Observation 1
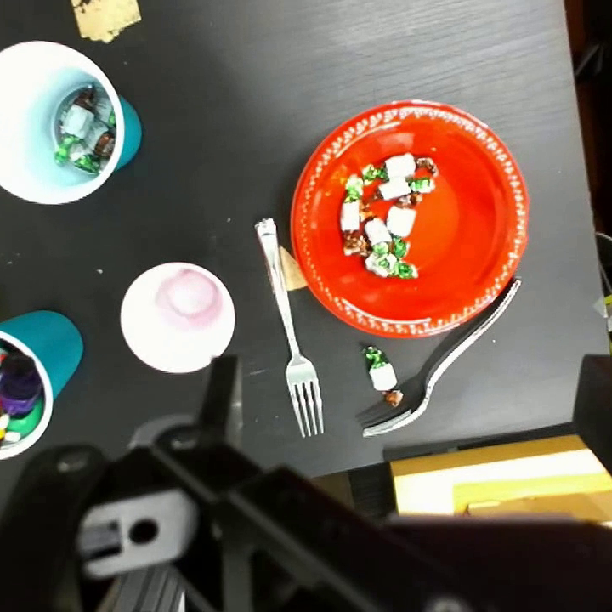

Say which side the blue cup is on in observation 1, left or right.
left
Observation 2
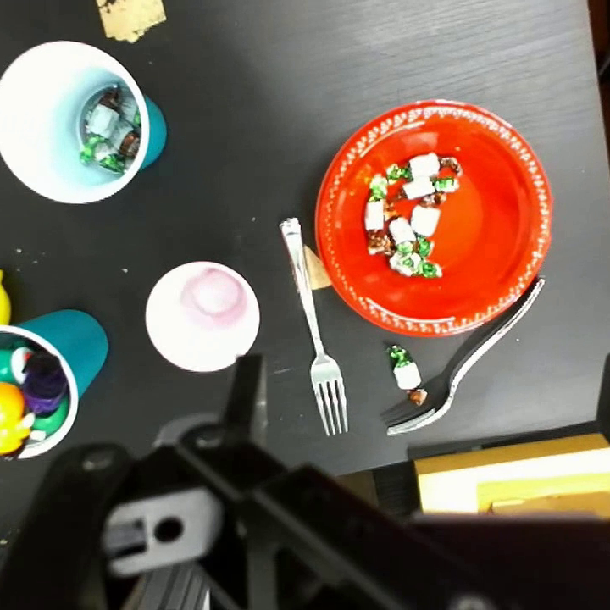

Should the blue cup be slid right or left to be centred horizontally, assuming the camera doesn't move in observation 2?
right
